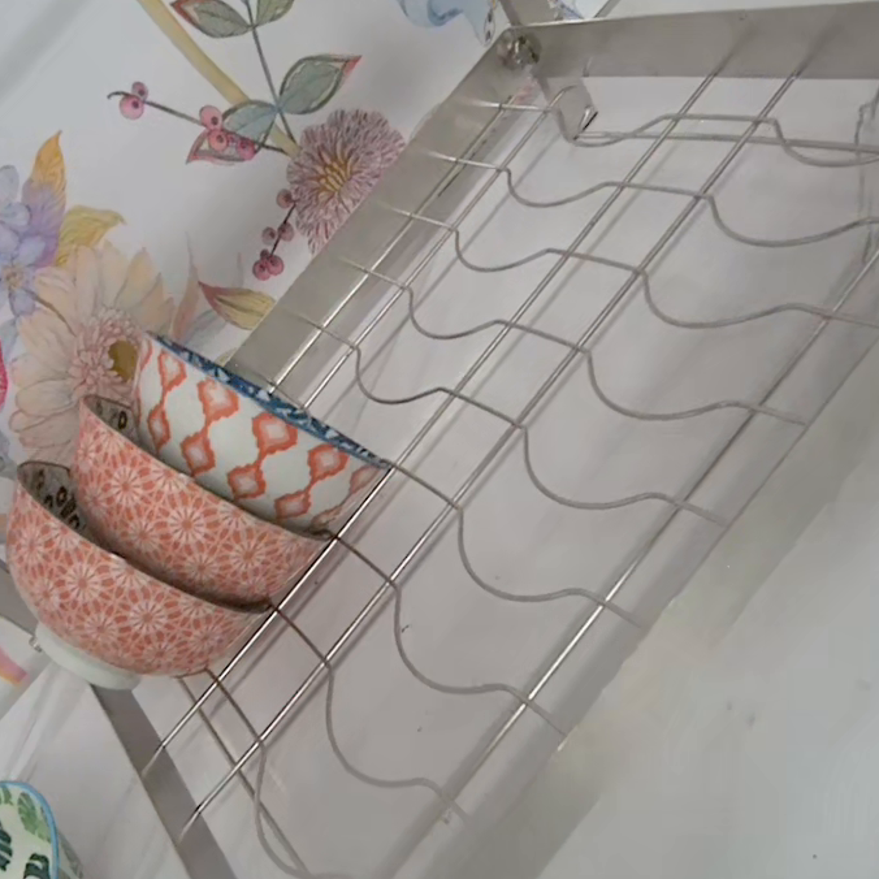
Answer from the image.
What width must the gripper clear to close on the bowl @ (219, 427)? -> Maybe 4.1cm.
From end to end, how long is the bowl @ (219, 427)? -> I'd say 9.5cm.
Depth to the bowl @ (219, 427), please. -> Its depth is about 32.0cm.
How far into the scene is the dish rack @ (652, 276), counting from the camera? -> The camera is 39.2cm from the dish rack @ (652, 276).
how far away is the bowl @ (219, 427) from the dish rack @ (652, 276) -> Just about 20.8cm.
